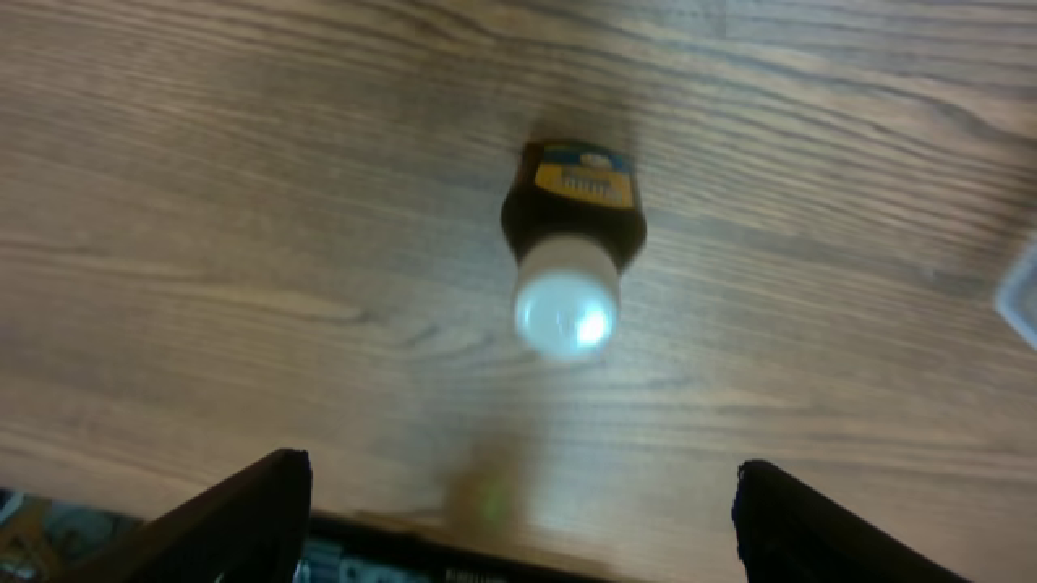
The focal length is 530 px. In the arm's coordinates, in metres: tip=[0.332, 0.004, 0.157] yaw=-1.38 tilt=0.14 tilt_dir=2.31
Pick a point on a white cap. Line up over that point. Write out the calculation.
White cap: at (567, 289)
Where the gripper would land: (541, 315)
Offset right in the image ≈ 0.007 m
Offset up in the image ≈ 0.009 m
Image right, in the arm's axes = (cos(yaw), sin(yaw)) = (cos(-1.38), sin(-1.38)) = (0.190, -0.982)
Image up, in the arm's axes = (-sin(yaw), cos(yaw)) = (0.982, 0.190)
Move = offset right × image right + offset up × image up = 0.007 × (0.190, -0.982) + 0.009 × (0.982, 0.190) = (0.010, -0.005) m
Target = tip + move = (0.332, 0.004) + (0.010, -0.005) = (0.342, -0.001) m
Distance to move = √(0.010² + (-0.005)²) = 0.011 m
Lined up before moving (within 0.02 m)? 0.011 < 0.02, so yes
